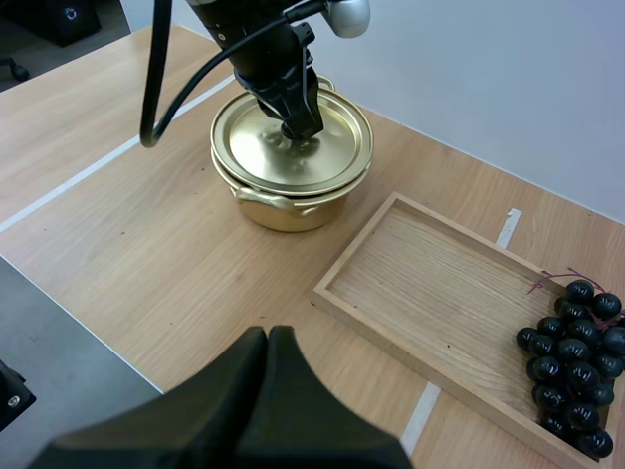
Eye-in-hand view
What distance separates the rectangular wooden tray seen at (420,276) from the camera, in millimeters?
390 mm.
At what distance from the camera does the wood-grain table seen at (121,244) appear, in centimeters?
40.2 cm.
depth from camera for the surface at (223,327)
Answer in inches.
14.0 in.
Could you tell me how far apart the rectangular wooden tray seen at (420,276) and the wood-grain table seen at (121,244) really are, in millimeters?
309 mm.
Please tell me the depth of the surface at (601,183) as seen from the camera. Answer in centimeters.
44.7 cm.
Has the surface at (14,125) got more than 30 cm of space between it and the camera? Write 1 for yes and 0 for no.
1
